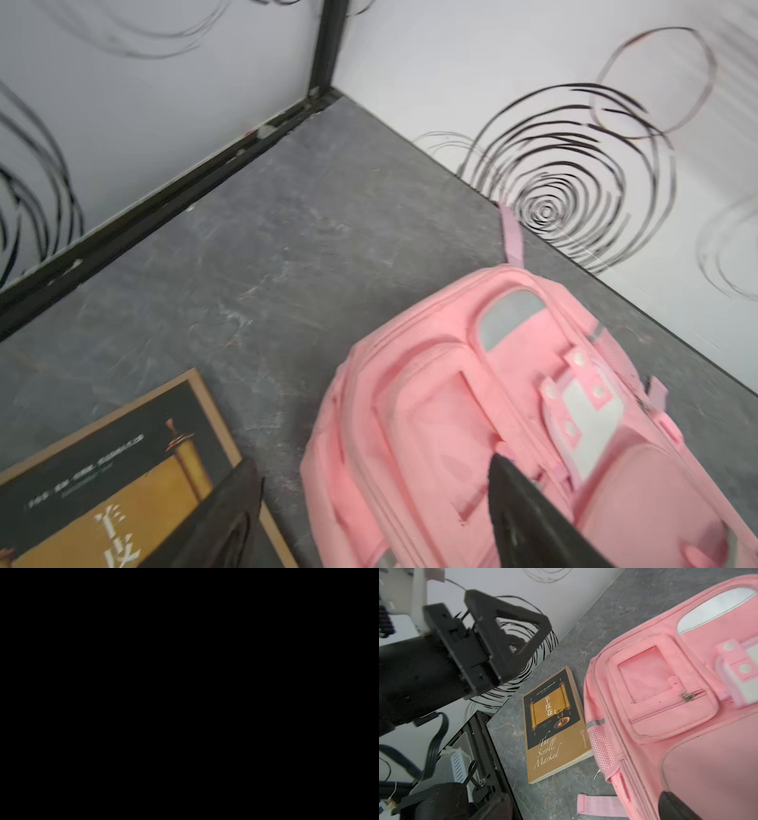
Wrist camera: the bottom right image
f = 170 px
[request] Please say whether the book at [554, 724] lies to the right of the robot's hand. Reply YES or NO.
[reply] NO
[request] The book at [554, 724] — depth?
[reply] ~356 mm
